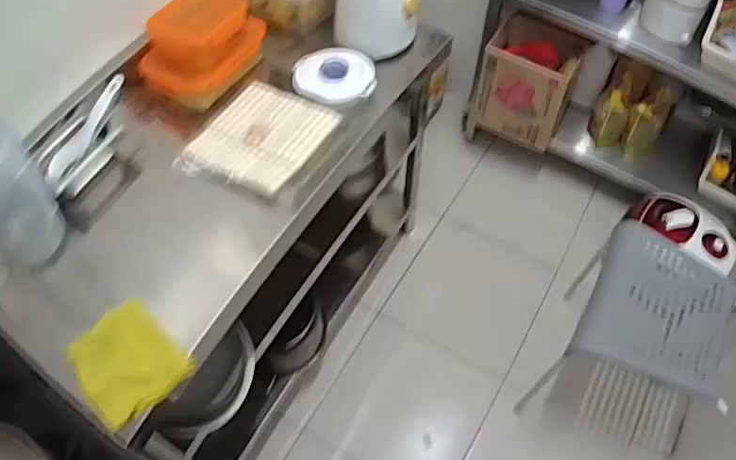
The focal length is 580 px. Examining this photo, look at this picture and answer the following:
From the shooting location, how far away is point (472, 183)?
6.145 ft

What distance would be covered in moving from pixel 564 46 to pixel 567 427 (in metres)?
1.11

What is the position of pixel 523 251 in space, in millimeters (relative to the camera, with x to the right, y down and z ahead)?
(471, 65, 1719)

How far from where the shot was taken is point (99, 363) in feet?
2.39

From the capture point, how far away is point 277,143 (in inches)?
37.76

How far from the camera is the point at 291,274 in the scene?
45.98 inches

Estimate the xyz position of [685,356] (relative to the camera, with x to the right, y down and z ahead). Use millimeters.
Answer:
(669, 273, 1078)

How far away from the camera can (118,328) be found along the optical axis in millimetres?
747

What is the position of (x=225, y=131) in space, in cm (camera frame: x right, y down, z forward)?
(-25.3, -17.1, 98.6)

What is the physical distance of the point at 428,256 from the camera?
173.0 centimetres

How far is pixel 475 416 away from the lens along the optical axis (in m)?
1.47

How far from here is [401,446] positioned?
141.8cm

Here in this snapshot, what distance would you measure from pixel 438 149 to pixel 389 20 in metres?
0.92

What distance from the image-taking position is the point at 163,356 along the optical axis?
727 millimetres

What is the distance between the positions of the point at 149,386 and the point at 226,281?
8.62 inches

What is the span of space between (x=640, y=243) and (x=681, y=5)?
65.1cm
